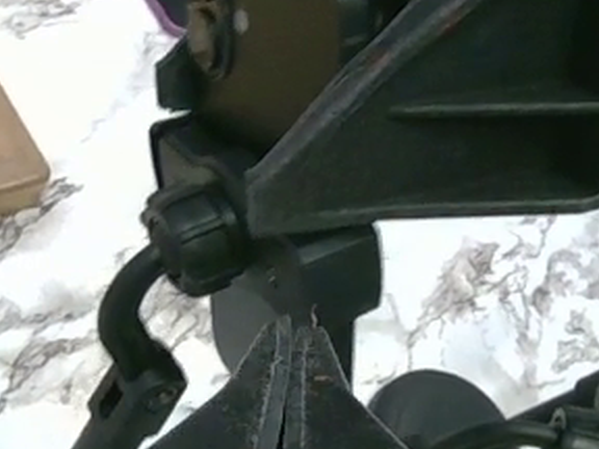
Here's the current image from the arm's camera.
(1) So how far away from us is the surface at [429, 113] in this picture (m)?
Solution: 0.168 m
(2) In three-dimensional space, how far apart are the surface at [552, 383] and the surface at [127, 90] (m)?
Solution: 0.342 m
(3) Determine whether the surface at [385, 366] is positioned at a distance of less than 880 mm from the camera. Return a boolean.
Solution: true
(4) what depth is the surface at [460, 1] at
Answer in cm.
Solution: 15.6 cm
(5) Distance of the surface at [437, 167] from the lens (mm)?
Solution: 176 mm
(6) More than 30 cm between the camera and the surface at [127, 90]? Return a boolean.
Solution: true
